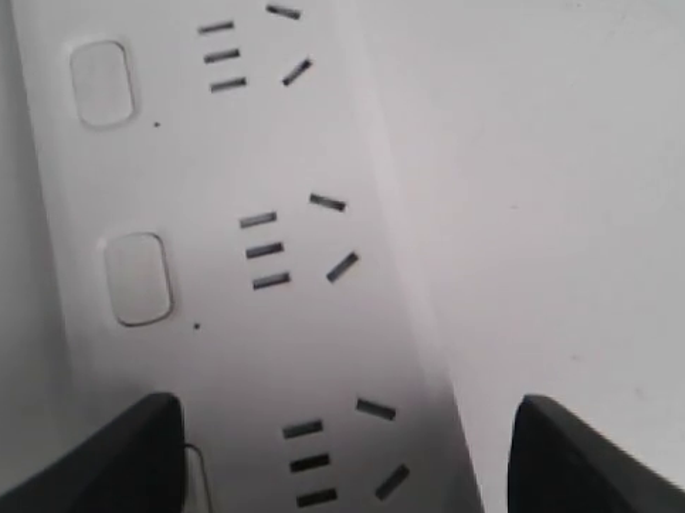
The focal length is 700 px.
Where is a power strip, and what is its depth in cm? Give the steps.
Pixel: (230, 279)
Edge pixels: (72, 359), (400, 276)
Size in pixels = sqrt((400 - 72)^2 + (359 - 276)^2) = 338 px
Actual size ≈ 6.6 cm
Distance = focal length * actual size / size in pixels = 700 * 6.6 / 338 = 13.7 cm
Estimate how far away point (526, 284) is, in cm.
16.4
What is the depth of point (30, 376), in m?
0.162
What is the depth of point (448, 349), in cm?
16.2
